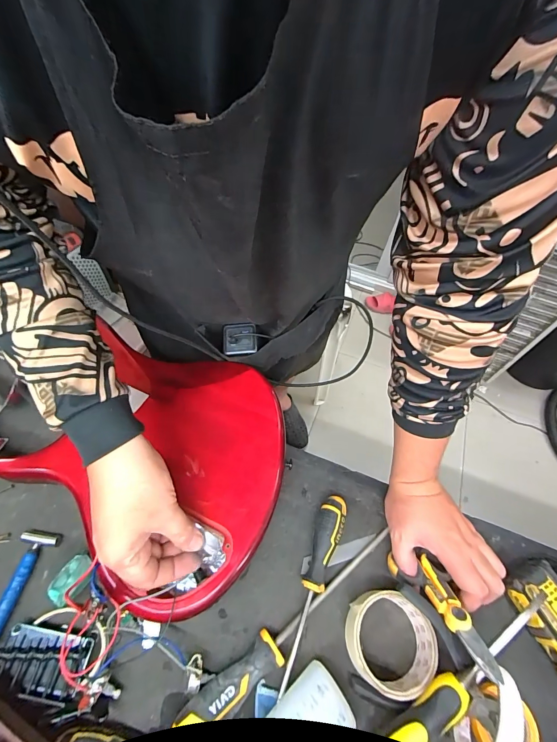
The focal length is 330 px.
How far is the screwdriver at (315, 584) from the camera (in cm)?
37.8
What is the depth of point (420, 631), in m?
0.335
